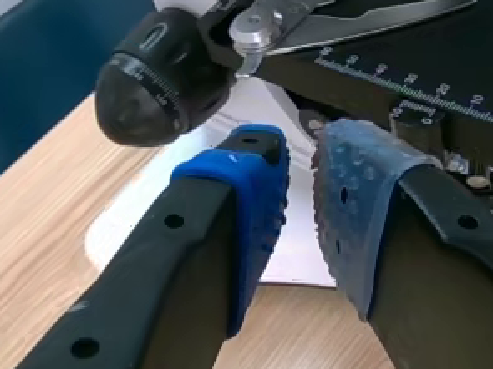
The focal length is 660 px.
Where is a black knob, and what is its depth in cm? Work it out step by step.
Pixel: (159, 87)
Edges: (120, 45), (199, 124)
Apparent size = √((199 − 120)² + (124 − 45)²) = 112 px
Actual size ≈ 4.9 cm
Depth = focal length × actual size / apparent size = 660 × 4.9 / 112 = 28.9 cm
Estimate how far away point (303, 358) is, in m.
0.329
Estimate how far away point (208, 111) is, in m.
0.298
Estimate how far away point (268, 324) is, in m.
0.346
